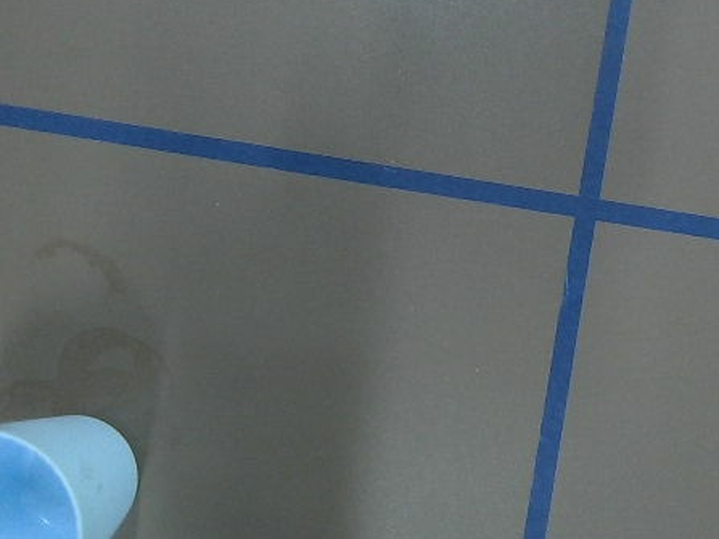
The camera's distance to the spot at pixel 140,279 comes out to 35.1 cm.
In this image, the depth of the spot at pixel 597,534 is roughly 33.9 cm.
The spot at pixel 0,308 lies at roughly 35.6 cm from the camera.
